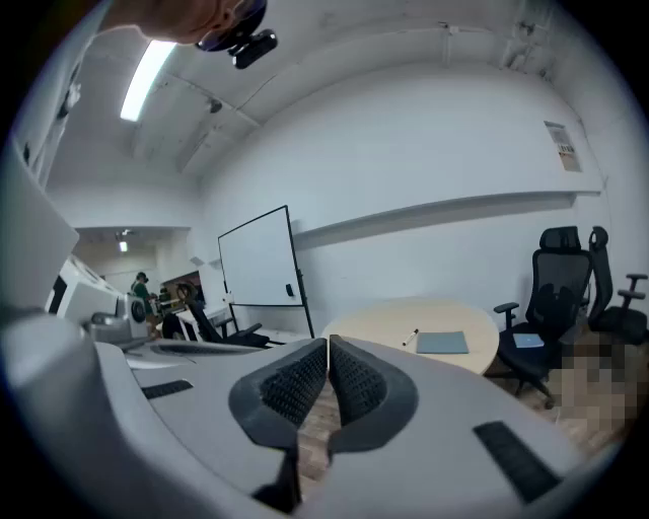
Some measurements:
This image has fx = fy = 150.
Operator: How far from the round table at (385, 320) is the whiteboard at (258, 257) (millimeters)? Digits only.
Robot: 1446
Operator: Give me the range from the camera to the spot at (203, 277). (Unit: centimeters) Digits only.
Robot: 266
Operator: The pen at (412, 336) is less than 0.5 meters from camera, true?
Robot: no
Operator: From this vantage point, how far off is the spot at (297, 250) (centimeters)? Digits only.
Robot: 185
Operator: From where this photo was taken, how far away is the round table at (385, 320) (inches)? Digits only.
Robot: 40
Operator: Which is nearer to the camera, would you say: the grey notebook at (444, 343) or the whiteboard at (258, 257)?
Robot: grey notebook
